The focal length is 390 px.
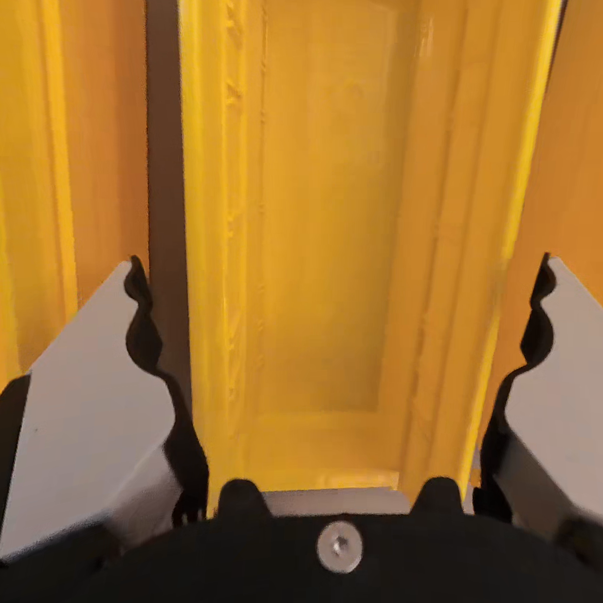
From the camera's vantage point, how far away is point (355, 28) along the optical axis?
18.9 centimetres

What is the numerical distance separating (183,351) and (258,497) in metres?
0.195

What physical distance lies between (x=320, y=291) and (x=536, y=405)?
17.0 centimetres

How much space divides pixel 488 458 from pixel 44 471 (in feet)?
0.255

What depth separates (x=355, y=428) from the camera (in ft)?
0.825

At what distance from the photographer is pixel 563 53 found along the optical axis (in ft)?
0.593

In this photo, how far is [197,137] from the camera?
0.373 ft

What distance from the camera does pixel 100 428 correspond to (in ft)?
0.249

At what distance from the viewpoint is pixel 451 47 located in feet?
0.505

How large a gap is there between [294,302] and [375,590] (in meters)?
0.192

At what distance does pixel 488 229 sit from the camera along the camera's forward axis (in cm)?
13.2

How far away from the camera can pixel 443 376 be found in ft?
0.557

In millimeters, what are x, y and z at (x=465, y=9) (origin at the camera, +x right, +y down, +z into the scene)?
(66, -118, 143)

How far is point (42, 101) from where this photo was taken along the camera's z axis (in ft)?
0.350

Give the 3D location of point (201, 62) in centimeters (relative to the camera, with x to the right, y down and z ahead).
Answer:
(-2.8, -6.8, 10.9)

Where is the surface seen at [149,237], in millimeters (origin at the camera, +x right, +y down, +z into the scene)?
(-82, -36, 224)
